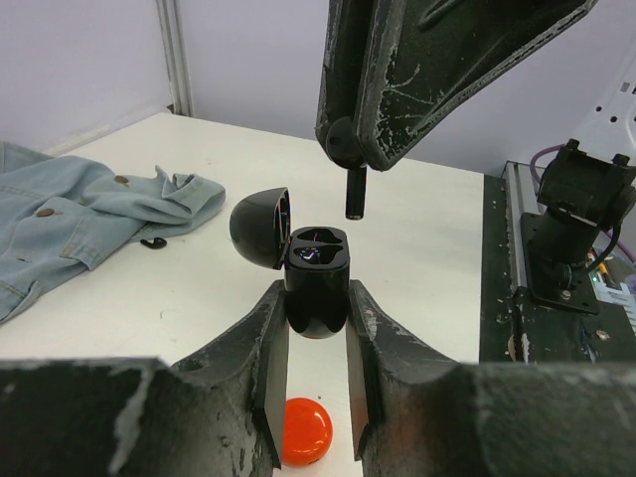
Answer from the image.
Camera-to-pixel <213, 17> range, in cm?

That's 77.9 centimeters.

Camera-to-pixel <555, 130> range, in cm?

That's 69.0 centimeters.

Camera-to-pixel <82, 379> range, in cm?

That's 3.3 centimeters.

